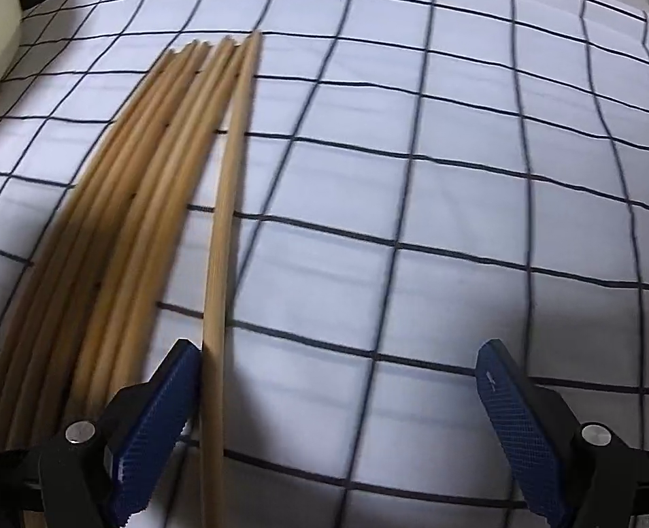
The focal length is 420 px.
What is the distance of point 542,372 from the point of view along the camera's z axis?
115 mm

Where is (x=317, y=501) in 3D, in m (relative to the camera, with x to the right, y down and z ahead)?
(-0.002, 0.065, 0.102)

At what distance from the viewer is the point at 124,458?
69mm

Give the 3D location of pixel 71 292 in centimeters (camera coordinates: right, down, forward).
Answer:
(-9.0, 1.1, 13.0)

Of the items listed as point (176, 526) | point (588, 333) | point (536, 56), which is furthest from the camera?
point (536, 56)

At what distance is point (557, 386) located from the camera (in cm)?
11.3

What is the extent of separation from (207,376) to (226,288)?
1.19 inches

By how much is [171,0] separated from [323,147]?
0.559 feet

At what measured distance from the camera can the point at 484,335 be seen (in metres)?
0.12

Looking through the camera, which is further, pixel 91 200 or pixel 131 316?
pixel 91 200

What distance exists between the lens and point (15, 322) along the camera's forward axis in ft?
0.40

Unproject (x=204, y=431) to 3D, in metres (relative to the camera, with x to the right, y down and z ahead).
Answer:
(-0.034, 0.047, 0.108)

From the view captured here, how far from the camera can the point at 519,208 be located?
14.2 cm

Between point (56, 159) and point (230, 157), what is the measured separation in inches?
3.69

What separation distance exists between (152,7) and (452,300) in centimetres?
25.3

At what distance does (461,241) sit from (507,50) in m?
0.13

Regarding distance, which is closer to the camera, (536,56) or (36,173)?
(36,173)

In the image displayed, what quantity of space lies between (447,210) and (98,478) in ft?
0.43

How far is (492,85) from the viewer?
176 mm

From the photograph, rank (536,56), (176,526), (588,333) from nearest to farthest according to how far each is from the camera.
(176,526) → (588,333) → (536,56)

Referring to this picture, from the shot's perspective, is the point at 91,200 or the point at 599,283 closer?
the point at 599,283

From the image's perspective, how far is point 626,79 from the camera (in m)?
0.18

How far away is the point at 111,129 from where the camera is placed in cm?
16.8
